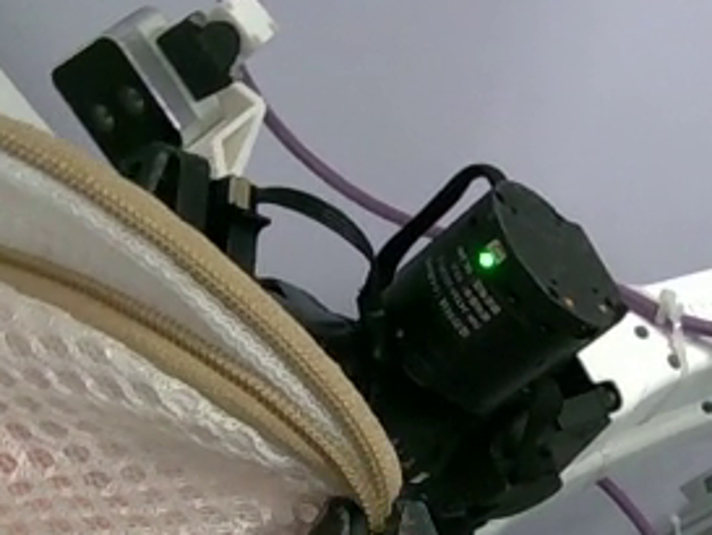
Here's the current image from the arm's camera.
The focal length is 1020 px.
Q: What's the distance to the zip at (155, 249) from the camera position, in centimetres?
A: 13.9 centimetres
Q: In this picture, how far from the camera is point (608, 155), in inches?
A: 29.3 inches
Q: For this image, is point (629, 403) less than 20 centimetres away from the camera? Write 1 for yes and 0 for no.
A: 0
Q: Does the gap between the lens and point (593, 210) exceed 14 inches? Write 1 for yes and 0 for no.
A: 1
